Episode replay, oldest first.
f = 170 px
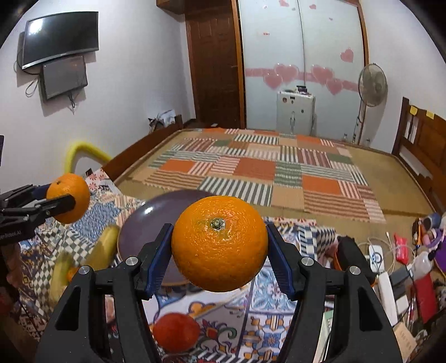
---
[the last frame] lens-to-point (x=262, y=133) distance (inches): 46.5
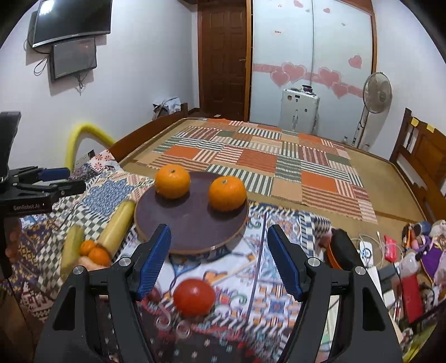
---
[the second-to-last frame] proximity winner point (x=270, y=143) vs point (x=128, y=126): point (x=270, y=143)
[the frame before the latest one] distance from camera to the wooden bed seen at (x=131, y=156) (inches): 35.9
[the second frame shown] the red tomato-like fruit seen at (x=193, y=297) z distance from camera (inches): 6.0
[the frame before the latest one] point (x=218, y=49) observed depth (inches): 79.8
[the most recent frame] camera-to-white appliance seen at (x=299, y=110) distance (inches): 56.4
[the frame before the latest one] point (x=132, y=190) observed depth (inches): 29.1
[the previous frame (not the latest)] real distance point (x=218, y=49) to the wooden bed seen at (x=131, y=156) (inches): 88.6
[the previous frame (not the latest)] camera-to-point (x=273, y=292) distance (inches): 7.1
